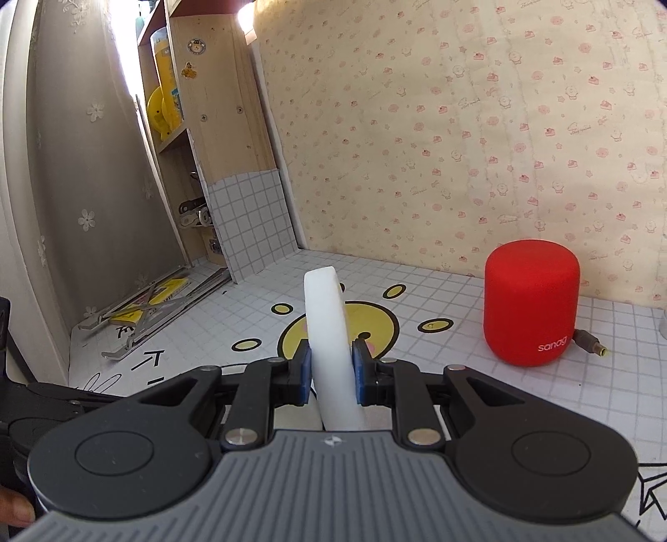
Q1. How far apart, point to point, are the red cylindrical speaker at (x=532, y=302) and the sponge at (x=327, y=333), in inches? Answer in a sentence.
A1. The 3D distance between the red cylindrical speaker at (x=532, y=302) and the sponge at (x=327, y=333) comes to 5.4 inches.

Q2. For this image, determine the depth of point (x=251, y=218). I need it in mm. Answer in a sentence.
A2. Looking through the camera, point (x=251, y=218) is about 476 millimeters away.

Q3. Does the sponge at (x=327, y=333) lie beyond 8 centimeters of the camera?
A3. Yep.

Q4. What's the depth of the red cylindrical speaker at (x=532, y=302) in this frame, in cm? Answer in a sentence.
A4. The red cylindrical speaker at (x=532, y=302) has a depth from the camera of 17.4 centimeters.

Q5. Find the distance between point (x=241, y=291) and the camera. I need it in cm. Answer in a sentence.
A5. Along the camera's viewing axis, point (x=241, y=291) is 44.0 centimeters out.

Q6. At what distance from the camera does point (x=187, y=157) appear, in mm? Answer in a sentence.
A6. The distance between the lens and point (x=187, y=157) is 567 millimeters.

